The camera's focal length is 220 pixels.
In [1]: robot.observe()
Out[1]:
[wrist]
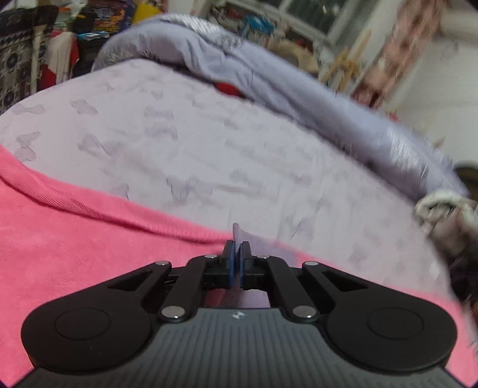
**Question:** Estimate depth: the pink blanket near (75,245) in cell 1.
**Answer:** approx. 12.9cm

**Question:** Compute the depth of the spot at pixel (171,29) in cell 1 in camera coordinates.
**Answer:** approx. 49.1cm

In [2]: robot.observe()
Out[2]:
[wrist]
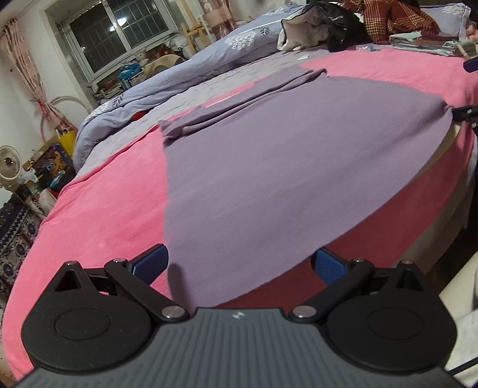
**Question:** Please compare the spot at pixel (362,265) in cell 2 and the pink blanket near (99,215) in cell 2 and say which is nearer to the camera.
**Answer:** the spot at pixel (362,265) in cell 2

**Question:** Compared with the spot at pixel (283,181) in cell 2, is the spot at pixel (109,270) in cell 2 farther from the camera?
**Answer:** no

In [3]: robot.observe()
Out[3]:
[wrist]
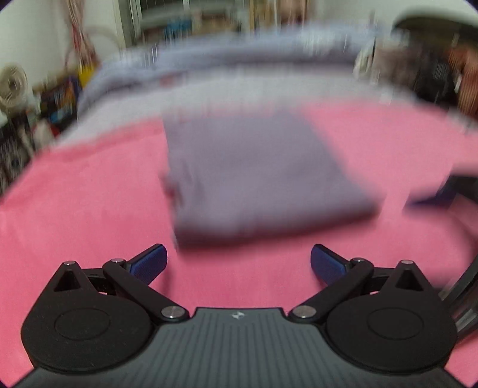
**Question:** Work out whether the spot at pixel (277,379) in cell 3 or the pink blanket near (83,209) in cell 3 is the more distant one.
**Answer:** the pink blanket near (83,209) in cell 3

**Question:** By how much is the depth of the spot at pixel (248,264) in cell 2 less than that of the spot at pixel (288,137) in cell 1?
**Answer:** 39.2cm

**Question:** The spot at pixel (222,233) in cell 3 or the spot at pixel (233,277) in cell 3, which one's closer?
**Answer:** the spot at pixel (233,277) in cell 3

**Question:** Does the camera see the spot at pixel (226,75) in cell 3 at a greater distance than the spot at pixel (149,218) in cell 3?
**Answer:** yes

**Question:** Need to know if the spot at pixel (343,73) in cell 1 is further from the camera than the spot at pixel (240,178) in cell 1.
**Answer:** yes

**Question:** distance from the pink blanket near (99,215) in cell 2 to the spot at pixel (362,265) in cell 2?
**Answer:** approx. 33.6cm

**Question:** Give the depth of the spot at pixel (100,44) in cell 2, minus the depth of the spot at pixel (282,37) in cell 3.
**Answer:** 129.3cm

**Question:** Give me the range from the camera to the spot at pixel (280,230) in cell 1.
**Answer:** approx. 26.5cm

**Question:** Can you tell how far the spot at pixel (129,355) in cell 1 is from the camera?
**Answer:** approx. 3.9cm

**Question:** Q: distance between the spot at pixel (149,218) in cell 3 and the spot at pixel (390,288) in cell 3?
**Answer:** approx. 19.6cm

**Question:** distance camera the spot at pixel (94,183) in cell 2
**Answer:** approx. 45.3cm

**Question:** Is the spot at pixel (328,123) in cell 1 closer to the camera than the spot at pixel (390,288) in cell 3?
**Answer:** no

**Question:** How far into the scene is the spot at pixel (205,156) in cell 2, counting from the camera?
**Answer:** approx. 28.3cm

